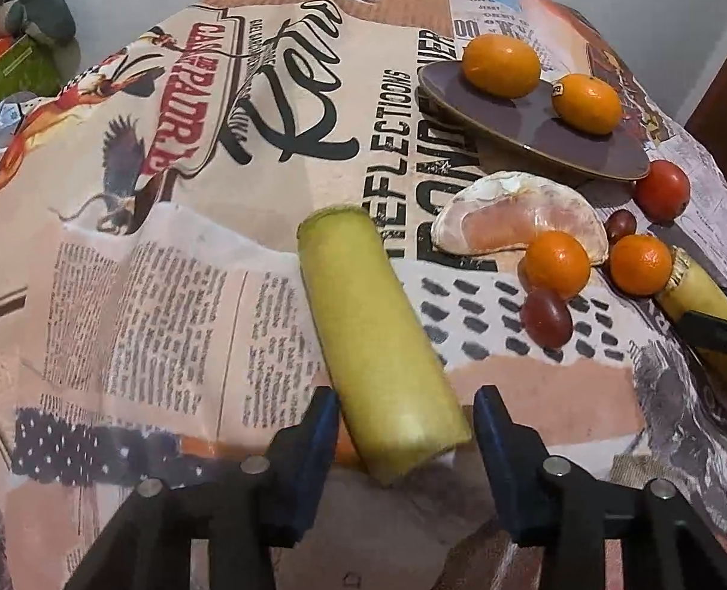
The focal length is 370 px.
depth at point column 290, row 37 ... 10.0 inches.
point column 480, row 110 depth value ... 9.5 inches.
point column 355, row 253 distance to camera ... 5.4 inches.
